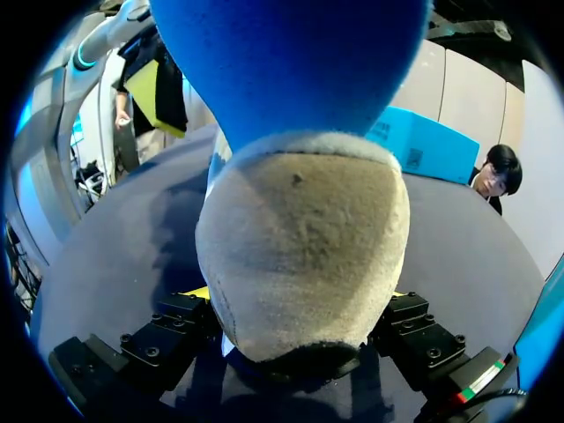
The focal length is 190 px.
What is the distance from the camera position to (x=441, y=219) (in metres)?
0.22

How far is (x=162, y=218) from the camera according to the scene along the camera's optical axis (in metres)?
0.19

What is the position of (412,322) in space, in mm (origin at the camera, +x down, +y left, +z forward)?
(45, -50, 57)

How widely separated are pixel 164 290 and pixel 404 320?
169mm

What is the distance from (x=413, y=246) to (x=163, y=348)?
0.753 feet

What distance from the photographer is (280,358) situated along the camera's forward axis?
0.164ft

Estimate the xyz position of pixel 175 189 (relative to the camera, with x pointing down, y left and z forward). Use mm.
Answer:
(-43, 188, 251)

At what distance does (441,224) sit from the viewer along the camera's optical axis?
21.5cm

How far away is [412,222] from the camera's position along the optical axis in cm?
21.5

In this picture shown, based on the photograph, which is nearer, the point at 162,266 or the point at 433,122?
the point at 162,266

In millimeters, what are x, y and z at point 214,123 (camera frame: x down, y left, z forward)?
(-454, 388, 766)

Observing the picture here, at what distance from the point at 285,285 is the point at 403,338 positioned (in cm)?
5.0

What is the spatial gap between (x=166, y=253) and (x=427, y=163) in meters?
0.51

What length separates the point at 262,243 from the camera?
5.0 cm

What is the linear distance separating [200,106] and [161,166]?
1729mm

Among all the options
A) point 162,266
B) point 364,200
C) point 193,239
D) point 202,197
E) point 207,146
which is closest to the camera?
point 364,200

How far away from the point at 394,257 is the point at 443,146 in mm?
454

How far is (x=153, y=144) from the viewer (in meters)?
0.76

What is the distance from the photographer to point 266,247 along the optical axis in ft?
0.17

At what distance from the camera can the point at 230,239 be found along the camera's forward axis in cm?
5.3

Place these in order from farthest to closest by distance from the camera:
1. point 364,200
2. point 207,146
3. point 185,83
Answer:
1. point 185,83
2. point 207,146
3. point 364,200

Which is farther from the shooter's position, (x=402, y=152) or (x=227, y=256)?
(x=402, y=152)

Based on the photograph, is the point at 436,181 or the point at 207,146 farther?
the point at 207,146
